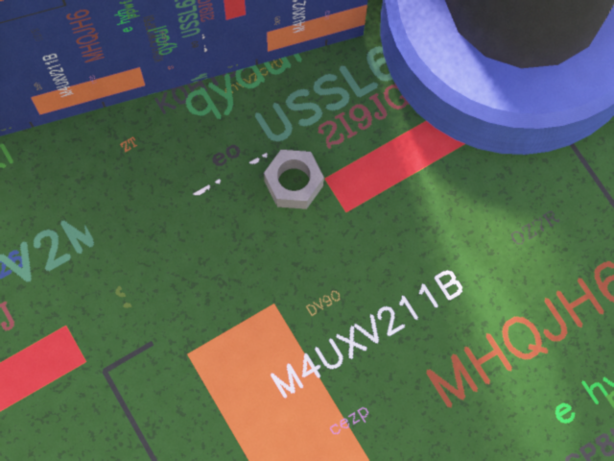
I'd like to know the distance between the nut @ (296,162) and the spot at (474,113). (in centimeters) Reply in plain English.
Answer: ~6.9cm
How far back from the lens is the nut @ (296,162) in centimeters? Reply in plain English.
Answer: The camera is 46.0cm from the nut @ (296,162).
Report the depth value at the spot at (474,113). (in centimeters) Reply in plain English.
Answer: Maybe 44.0cm.
what depth is the spot at (555,54) at
(in centimeters) Reply in plain English.
Answer: Somewhere near 43.2cm.
Distance of the spot at (494,327) from the lens in centimeters? Reply in plain English.
Answer: Its depth is about 45.0cm.
Report the depth value at the spot at (289,132). (in centimeters) Reply in plain English.
Answer: The depth is 47.1cm.
Find the depth of the spot at (244,131). (in centimeters) Reply in plain English.
Answer: 47.1cm.
